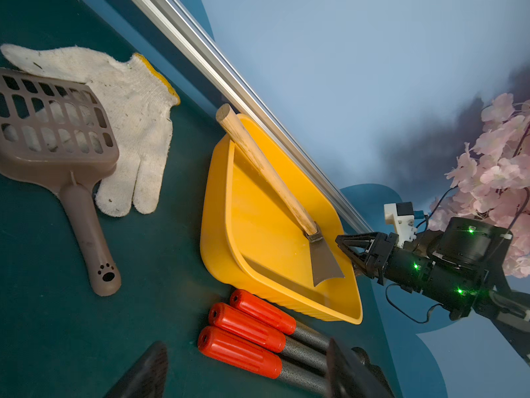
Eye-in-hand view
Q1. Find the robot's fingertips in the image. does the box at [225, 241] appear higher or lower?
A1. higher

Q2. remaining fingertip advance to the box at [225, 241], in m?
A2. ~0.120 m

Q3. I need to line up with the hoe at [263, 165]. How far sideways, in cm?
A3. right 2.4 cm

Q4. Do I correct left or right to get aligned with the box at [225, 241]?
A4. left

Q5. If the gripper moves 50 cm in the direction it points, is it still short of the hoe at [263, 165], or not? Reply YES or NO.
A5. NO

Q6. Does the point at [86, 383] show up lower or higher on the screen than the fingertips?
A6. lower

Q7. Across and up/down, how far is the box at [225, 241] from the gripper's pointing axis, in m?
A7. left 0.020 m, down 0.030 m

